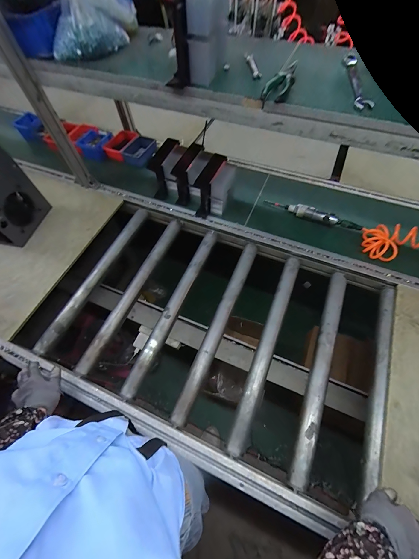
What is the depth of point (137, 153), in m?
1.003
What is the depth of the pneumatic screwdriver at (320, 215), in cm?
84.1
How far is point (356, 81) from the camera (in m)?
0.513
